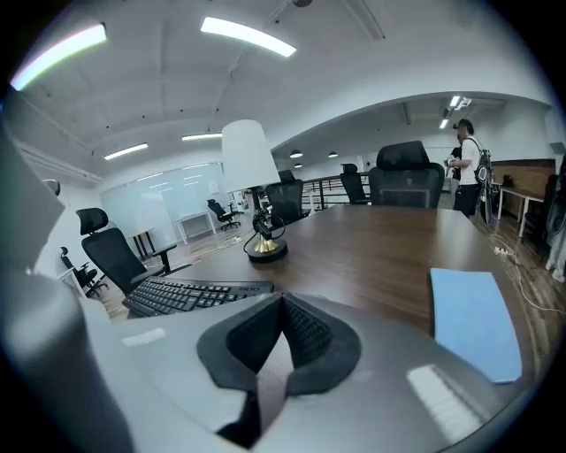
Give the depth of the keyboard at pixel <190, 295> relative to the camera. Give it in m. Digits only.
0.240
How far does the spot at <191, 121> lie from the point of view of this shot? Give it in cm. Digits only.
292.3
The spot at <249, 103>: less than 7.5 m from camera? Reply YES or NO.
YES
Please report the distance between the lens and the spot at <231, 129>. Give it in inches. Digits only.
11.0
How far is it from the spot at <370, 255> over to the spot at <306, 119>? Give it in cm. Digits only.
344.9
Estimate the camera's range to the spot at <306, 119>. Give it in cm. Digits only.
258.9
